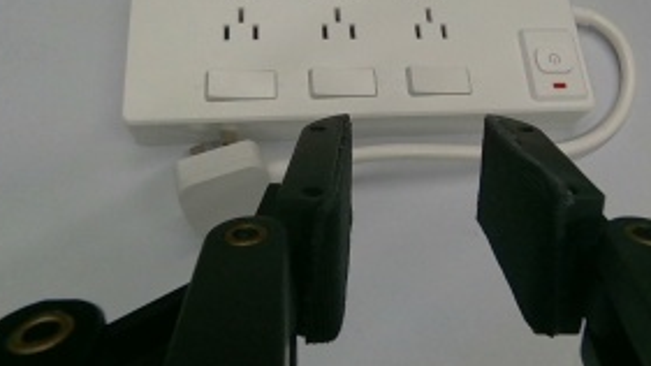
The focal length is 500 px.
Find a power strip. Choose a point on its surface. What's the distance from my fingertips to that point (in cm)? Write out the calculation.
Where the fingertips would meet: at (427, 162), depth ~ 11.2 cm
Power strip: at (418, 45), depth ~ 23.6 cm
Ahead = object depth - fingertip depth = 23.6 - 11.2 = 12.4 cm
Right of the fingertips ~ 0.7 cm
Down from the fingertips ~ -5.3 cm
Total distance = sqrt(ahead**2 + right**2 + down**2) = sqrt(12.4**2 + 0.7**2 + (-5.3)**2) = 13.5 cm
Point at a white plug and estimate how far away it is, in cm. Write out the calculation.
Position in the image: (223, 174)
Edges: (181, 200), (264, 165)
Size in pixels = sqrt((264 - 181)**2 + (200 - 165)**2) = 90 px
Actual size ~ 3.4 cm
Distance from the camera = focal length * actual size / size in pixels = 500 * 3.4 / 90 = 18.9 cm
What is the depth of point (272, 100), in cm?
21.7
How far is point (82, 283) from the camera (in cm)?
20.5
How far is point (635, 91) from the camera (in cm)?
27.4
